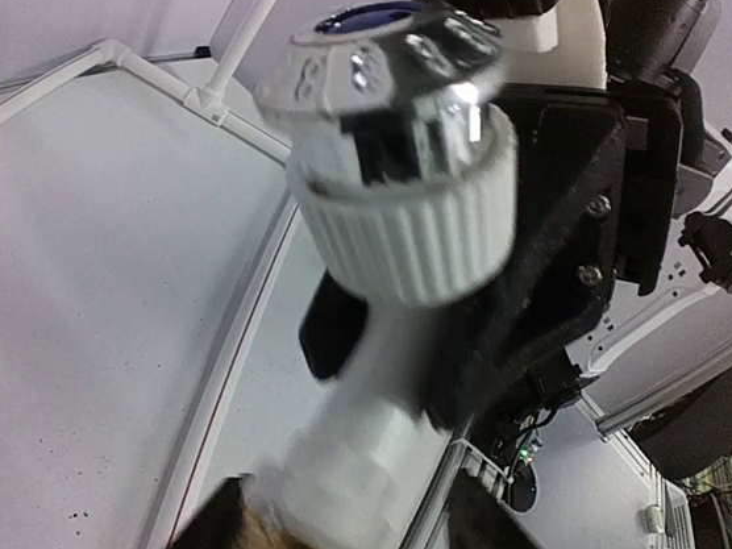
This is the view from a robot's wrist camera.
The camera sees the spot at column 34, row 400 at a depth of 281 millimetres.
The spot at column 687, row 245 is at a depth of 382 millimetres.
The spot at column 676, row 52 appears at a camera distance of 138 millimetres.
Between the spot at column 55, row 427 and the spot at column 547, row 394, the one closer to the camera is the spot at column 55, row 427.
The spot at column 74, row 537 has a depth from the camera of 242 millimetres.
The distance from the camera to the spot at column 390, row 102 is 57 millimetres.
